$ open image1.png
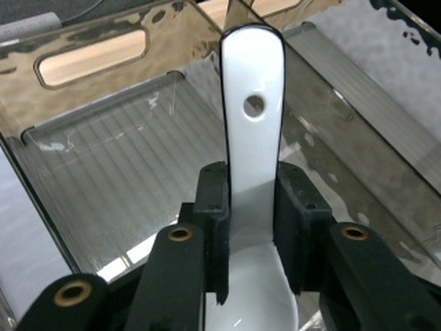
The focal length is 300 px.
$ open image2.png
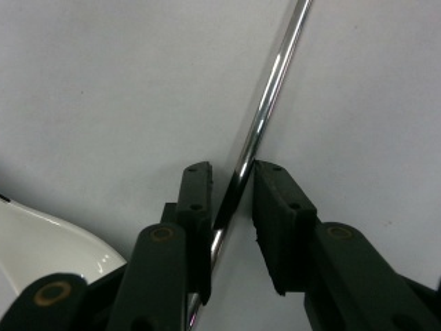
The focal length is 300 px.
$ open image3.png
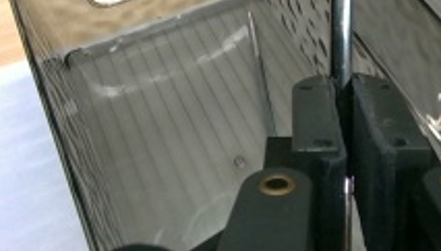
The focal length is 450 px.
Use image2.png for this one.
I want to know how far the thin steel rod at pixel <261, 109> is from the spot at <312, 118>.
Around 1.9 cm.
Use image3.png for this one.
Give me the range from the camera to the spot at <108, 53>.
Roughly 32.8 cm from the viewpoint.
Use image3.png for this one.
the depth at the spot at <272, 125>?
Depth: 28.9 cm.
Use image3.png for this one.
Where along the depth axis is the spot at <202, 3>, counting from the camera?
33.8 cm, roughly.
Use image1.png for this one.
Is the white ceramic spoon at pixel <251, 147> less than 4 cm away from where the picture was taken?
No
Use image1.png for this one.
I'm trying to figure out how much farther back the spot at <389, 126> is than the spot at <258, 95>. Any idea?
The gap is 22.2 cm.
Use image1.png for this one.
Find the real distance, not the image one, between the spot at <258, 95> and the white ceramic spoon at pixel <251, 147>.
Somewhere around 1.6 cm.
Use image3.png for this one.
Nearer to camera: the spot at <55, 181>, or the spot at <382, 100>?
the spot at <382, 100>
